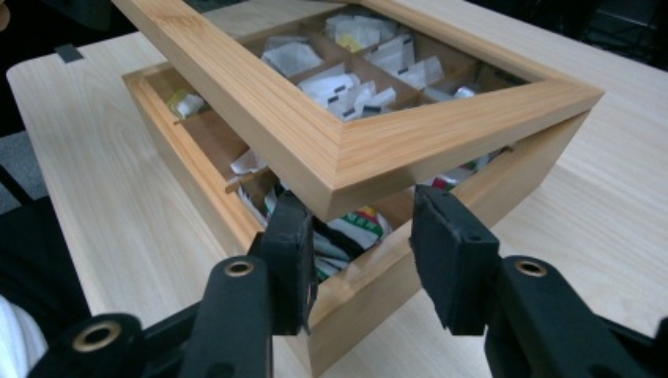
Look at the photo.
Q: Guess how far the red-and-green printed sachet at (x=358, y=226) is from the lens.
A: 6.0 inches
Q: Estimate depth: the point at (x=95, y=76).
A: 15.0 inches
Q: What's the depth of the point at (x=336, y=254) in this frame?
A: 5.8 inches
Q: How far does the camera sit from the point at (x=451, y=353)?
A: 7.5 inches
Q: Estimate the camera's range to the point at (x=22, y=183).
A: 42.1 inches
